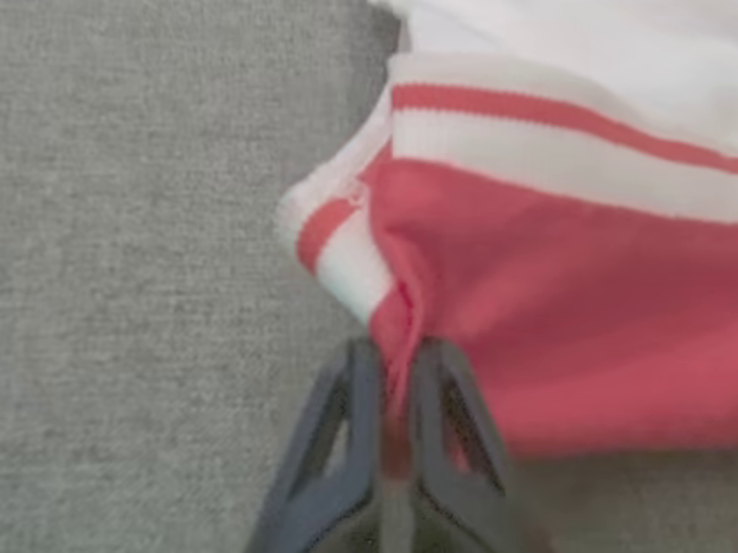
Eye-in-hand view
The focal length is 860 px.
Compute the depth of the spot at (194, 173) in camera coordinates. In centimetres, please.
15.2 cm
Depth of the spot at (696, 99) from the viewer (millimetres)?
148 mm
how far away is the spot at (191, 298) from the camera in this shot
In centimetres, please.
13.4 cm
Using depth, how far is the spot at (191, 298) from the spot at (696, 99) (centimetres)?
9.2 cm
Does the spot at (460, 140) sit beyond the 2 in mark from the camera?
yes
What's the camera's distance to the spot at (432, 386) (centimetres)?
9.3 cm
